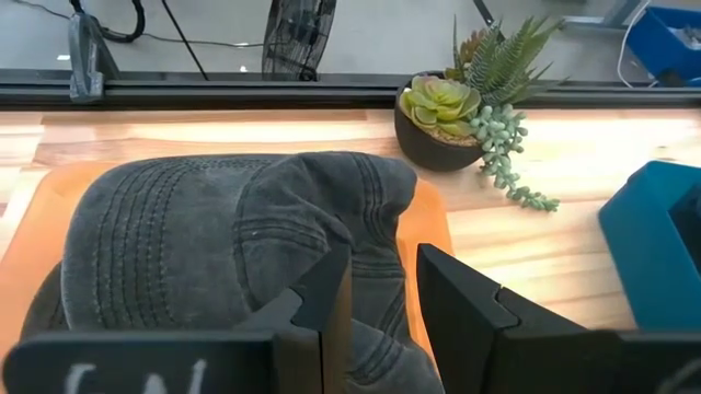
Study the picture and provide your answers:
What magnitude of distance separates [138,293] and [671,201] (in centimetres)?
44.3

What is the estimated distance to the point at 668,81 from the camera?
6.818ft

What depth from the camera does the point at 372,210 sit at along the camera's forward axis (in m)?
0.242

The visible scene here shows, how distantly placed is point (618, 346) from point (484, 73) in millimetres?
292

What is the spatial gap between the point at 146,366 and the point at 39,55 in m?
1.995

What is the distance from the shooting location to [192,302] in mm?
167

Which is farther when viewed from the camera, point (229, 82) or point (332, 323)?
point (229, 82)

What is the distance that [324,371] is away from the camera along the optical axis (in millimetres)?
65

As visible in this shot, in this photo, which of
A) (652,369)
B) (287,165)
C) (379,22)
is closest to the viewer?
(652,369)

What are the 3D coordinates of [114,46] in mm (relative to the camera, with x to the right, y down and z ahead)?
(-1047, -676, 1537)

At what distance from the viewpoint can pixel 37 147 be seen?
0.979 ft

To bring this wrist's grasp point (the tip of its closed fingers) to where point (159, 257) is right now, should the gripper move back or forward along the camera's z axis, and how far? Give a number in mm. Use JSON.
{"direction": "forward", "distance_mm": 60}

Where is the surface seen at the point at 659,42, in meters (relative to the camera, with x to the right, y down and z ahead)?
(1.850, -0.958, 2.121)

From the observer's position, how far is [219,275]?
0.566ft

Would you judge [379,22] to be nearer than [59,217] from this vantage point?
No

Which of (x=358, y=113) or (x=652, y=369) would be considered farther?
(x=358, y=113)

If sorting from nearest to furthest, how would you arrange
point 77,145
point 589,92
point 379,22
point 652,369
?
point 652,369, point 77,145, point 589,92, point 379,22

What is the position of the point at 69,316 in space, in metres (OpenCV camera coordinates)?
(-0.128, 0.052, 0.158)

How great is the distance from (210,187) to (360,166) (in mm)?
91

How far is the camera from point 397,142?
0.364 metres

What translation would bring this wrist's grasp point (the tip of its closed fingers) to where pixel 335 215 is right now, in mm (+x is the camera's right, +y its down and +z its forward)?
(-22, -10, 121)

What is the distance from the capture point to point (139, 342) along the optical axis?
0.113ft

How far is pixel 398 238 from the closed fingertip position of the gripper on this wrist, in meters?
0.196

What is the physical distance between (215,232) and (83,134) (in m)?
0.228

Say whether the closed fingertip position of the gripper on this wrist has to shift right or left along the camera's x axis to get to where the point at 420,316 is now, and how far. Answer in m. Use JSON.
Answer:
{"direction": "right", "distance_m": 0.041}

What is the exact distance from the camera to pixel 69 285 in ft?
0.526

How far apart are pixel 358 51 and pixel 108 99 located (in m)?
1.710
